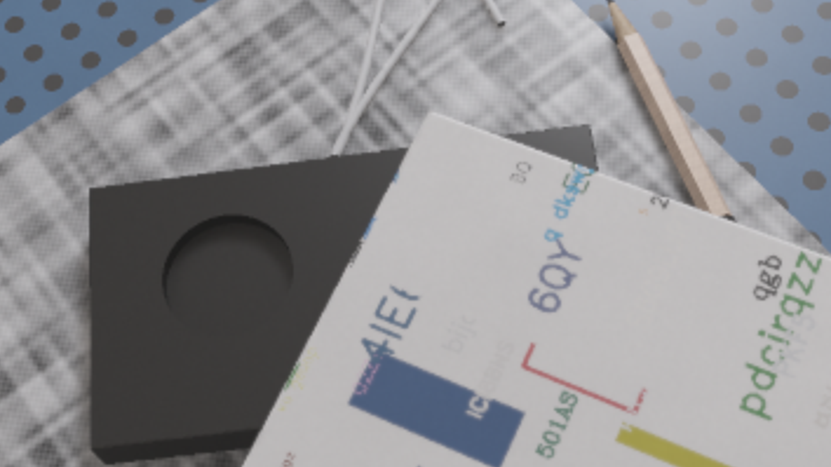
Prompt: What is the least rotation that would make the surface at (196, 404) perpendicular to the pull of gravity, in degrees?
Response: 0°

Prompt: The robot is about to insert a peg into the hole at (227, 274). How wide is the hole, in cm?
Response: 4 centimetres

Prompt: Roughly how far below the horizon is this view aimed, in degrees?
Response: 64°

